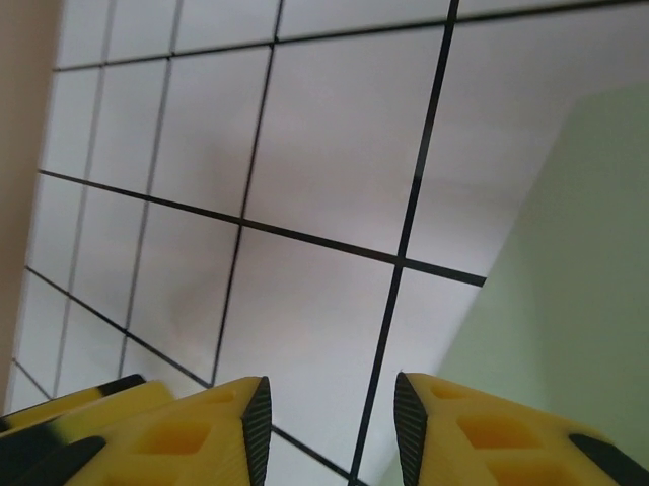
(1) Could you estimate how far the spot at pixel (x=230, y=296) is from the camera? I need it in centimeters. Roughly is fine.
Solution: 23 centimeters
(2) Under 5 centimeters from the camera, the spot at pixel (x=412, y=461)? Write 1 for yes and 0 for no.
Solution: 0
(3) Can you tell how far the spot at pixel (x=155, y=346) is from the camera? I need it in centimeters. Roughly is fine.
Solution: 27 centimeters
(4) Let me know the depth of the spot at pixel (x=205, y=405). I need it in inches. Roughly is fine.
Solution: 3 inches
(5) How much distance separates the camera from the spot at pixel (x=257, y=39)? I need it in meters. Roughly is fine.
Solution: 0.23 meters
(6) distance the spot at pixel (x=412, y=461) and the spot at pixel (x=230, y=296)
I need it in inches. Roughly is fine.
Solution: 7 inches
